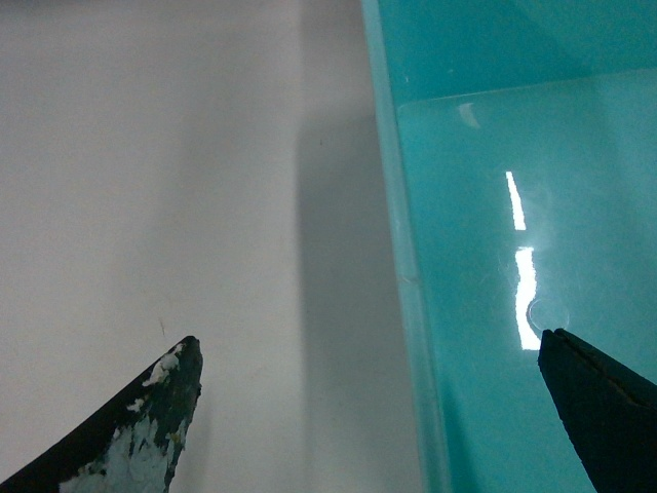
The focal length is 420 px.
[request] which one is more distant the white table at (154, 205) or the point at (66, 89)
[reply] The point at (66, 89).
[request] How far back from the lens is the point at (146, 168)? (Unit: m)
[reply] 0.22 metres.
[request] Tell me which of the point at (512, 472) and the point at (594, 75) is more distant from the lens.
[reply] The point at (594, 75).
[request] From where this photo was taken, how far away is the point at (201, 224)? (Unit: m)
[reply] 0.20 metres.
[request] Is the point at (259, 332) out past 0.4 metres from the camera? Yes or no?
[reply] No.
[request] How far do you reckon the white table at (154, 205) is from the point at (594, 75)? (Unit: m)
[reply] 0.22 metres.
